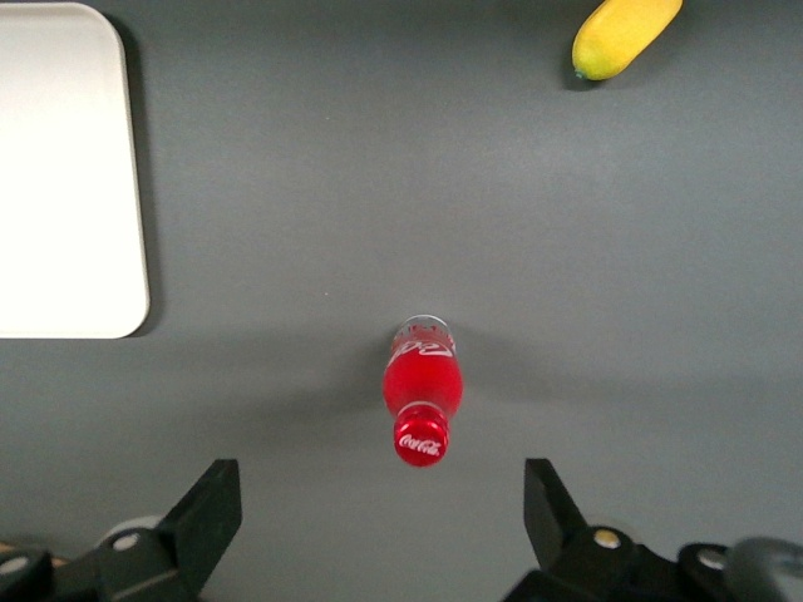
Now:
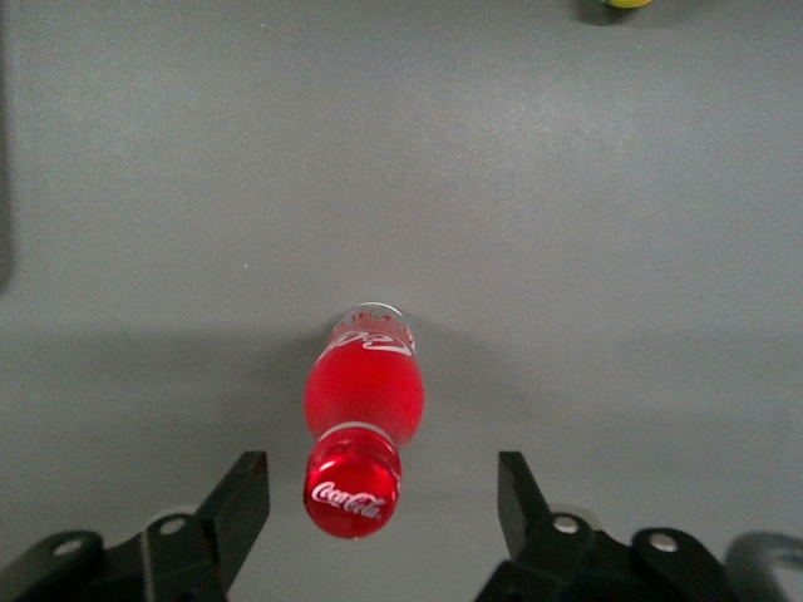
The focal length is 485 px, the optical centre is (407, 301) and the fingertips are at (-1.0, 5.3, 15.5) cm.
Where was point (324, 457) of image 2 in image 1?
[404, 421]
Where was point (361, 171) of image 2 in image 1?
[407, 217]
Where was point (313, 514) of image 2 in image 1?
[400, 453]
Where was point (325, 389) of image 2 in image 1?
[397, 382]
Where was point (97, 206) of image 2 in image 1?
[218, 257]
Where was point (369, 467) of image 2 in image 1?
[430, 426]
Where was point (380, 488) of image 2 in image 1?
[438, 437]
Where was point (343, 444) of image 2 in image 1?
[414, 414]
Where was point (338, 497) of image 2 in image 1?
[414, 443]
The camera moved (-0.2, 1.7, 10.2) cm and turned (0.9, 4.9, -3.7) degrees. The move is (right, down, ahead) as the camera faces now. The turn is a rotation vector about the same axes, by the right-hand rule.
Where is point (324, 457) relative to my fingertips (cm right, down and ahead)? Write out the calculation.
Match in image 1: (404, 421)
Lens distortion: small
Without the rotation = (404, 421) rotated by (-0.9, -4.9, 3.7) degrees = (354, 428)
Parallax in x = 354 − 324 = 30 px
Pixels from centre = 354 − 407 = -53 px
Depth = (focal length × move right − pixels from centre × move ahead) ÷ parallax = (485 × (-0.2) − (-53) × 10.2) ÷ 30 = (-97 − (-540.6)) ÷ 30 = 443.6 ÷ 30 = 14.8 cm
Right of the camera = (x − centre x) × depth ÷ focal length = (324 − 407) × 14.8 ÷ 485 = -2.5 cm
Down from the camera = (y − centre y) × depth ÷ focal length = (457 − 301) × 14.8 ÷ 485 = 4.8 cm
Offset = (right, down, depth) − fingertips = (-2.5, 4.8, 14.8) − (-1.0, 5.3, 15.5) = (-1.5, -0.5, -0.7) cm
Between the fingers? yes
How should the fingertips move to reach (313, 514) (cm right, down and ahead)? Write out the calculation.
Match in image 1: (400, 453)
Lens distortion: small
Without the rotation = (400, 453) rotated by (-0.9, -4.9, 3.7) degrees = (348, 460)
Parallax in y = 460 − 514 = -54 px
Pixels from centre = 460 − 301 = 159 px
Depth = (focal length × move down − pixels from centre × move ahead) ÷ parallax = (485 × 1.7 − 159 × 10.2) ÷ (-54) = (824.5 − 1621.8) ÷ (-54) = -797.3 ÷ (-54) = 14.8 cm
Right of the camera = (x − centre x) × depth ÷ focal length = (313 − 407) × 14.8 ÷ 485 = -2.9 cm
Down from the camera = (y − centre y) × depth ÷ focal length = (514 − 301) × 14.8 ÷ 485 = 6.5 cm
Offset = (right, down, depth) − fingertips = (-2.9, 6.5, 14.8) − (-1.0, 5.3, 15.5) = (-1.9, 1.2, -0.7) cm
Between the fingers? maybe
